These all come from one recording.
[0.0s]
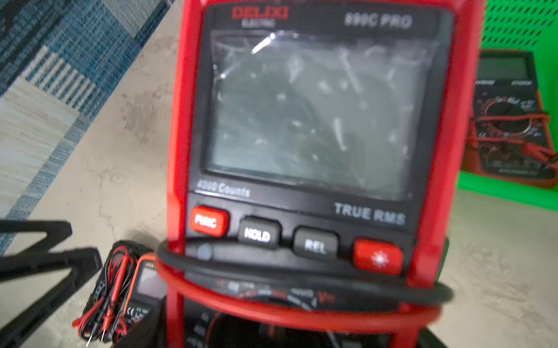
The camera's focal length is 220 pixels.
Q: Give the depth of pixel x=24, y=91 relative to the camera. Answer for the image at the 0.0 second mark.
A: about 41.7 cm
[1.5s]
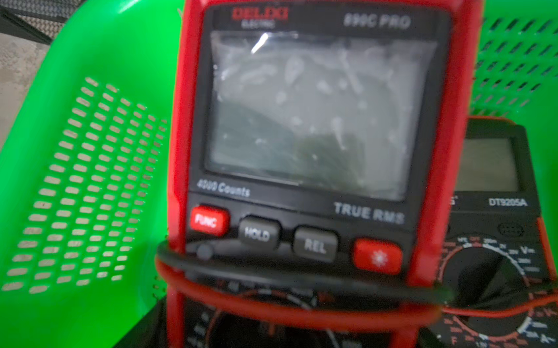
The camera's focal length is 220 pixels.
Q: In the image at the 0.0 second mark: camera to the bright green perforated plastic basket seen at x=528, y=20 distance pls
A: about 29.4 cm
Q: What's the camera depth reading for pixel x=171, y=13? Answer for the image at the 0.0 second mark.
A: about 53.4 cm
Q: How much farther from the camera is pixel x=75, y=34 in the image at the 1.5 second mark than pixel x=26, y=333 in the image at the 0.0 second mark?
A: 3.2 cm
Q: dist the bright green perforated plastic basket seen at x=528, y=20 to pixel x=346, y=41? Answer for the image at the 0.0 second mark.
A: about 41.5 cm
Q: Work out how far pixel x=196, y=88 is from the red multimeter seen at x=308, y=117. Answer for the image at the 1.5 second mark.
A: about 3.4 cm
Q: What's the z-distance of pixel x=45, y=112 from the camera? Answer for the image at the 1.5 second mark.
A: about 13.7 cm
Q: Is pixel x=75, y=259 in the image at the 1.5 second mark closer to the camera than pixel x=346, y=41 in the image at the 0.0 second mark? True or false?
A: false
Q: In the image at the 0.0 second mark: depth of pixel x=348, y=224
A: about 6.4 cm
